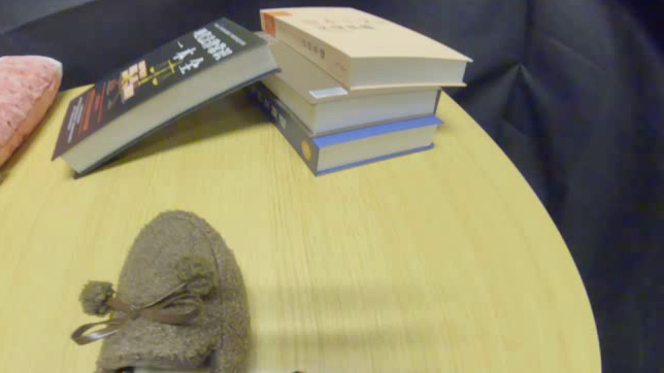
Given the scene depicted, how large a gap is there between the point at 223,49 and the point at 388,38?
0.177 metres

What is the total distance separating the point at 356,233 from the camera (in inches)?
10.88

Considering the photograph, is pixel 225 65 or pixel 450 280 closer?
pixel 450 280

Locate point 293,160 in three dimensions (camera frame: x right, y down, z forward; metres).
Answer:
(-0.040, -0.032, 0.352)

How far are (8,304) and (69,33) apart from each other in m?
0.634

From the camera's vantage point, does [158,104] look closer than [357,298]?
No

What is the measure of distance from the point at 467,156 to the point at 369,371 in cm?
33.0

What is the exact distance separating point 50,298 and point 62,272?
0.096 feet

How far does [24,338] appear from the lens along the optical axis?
139mm

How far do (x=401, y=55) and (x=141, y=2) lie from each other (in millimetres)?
528

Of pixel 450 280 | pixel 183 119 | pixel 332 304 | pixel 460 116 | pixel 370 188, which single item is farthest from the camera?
pixel 460 116

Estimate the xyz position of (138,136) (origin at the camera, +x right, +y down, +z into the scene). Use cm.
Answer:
(-19.5, -6.7, 30.2)

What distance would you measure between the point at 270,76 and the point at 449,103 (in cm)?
34.1

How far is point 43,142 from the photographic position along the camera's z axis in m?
0.347

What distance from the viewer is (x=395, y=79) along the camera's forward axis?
0.311m

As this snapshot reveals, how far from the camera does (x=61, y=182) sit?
28.2 cm

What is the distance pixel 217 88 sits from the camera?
12.13 inches

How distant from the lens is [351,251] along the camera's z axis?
0.852ft

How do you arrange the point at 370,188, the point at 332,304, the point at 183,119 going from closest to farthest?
1. the point at 332,304
2. the point at 370,188
3. the point at 183,119

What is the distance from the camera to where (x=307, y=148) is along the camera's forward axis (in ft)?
1.090

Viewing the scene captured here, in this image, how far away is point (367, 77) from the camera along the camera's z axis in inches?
11.70

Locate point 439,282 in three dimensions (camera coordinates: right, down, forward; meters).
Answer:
(0.091, 0.082, 0.248)
